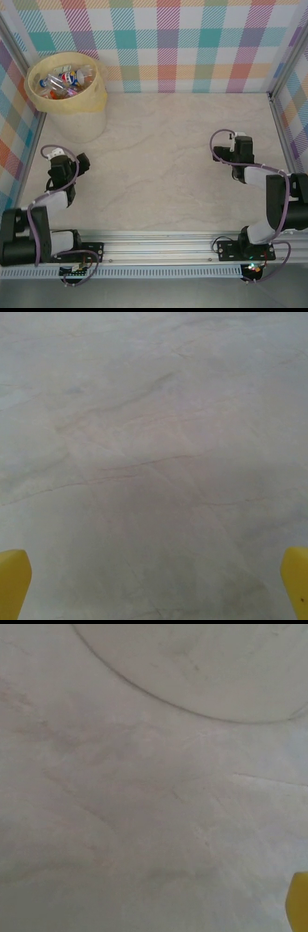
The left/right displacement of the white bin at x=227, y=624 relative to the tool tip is 5 cm right.
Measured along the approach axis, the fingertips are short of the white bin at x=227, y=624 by 10 cm.
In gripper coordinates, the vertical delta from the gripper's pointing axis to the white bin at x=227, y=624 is 5 cm up.
